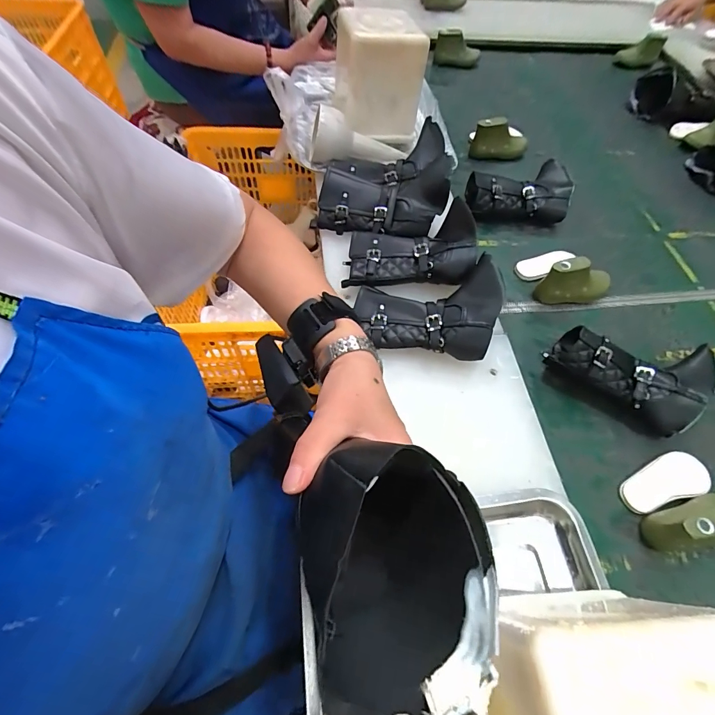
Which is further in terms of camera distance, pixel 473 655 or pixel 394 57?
pixel 394 57

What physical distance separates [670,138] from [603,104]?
18.5 centimetres

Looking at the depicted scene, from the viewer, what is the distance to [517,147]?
0.807 m

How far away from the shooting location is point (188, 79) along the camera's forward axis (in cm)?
85.8

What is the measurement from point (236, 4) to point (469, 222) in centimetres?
79.5

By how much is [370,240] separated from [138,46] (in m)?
0.764

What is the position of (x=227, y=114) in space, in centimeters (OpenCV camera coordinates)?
(-31.1, -57.9, 89.4)

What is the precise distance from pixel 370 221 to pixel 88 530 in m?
0.534

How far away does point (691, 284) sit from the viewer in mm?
675

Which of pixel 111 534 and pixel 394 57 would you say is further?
pixel 394 57

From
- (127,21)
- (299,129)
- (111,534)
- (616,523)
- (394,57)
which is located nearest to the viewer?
(111,534)

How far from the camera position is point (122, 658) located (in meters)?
0.190

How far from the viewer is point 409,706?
18.6cm

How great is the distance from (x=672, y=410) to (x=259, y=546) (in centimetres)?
53.9

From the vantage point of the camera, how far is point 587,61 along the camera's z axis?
3.512ft

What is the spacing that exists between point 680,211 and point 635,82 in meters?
0.463

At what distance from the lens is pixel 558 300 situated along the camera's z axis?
0.621 metres

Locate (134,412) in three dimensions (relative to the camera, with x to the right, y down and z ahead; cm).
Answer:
(-11.0, 2.7, 18.5)

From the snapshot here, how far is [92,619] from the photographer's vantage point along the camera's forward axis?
0.539 feet

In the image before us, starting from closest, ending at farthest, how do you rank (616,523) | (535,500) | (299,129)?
1. (535,500)
2. (616,523)
3. (299,129)

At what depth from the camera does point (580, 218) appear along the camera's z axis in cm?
73.0

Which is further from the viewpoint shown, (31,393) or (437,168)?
(437,168)

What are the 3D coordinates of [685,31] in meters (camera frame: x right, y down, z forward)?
(1.024, -1.018, 1.173)
